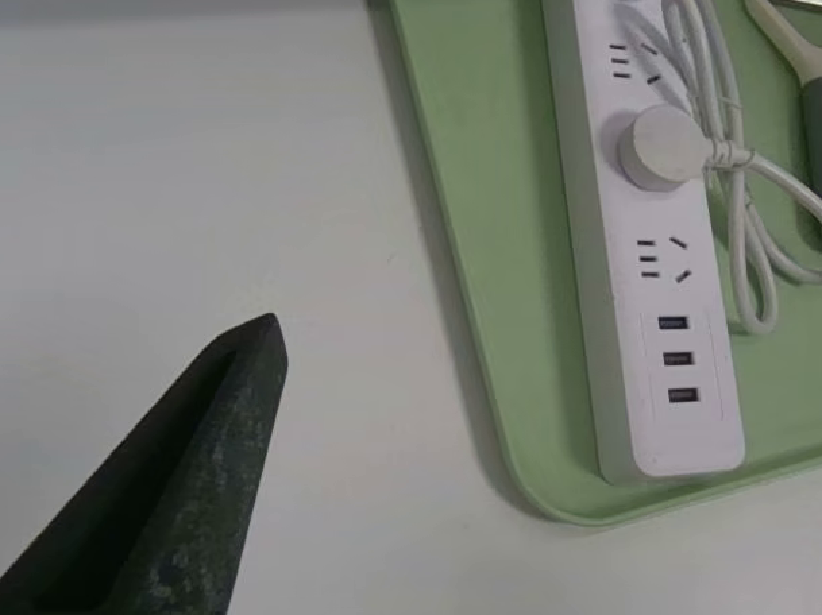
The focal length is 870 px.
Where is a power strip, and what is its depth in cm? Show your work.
Pixel: (667, 416)
Endpoints: (567, 202), (704, 185)
Span in the image = sqrt((704 - 567)^2 + (202 - 185)^2) = 138 px
Real span: about 5.5 cm
Depth = focal length * real span / span in the image = 870 * 5.5 / 138 = 34.7 cm
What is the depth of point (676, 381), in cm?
32.5
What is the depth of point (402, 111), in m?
0.347
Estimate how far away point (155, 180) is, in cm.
30.7
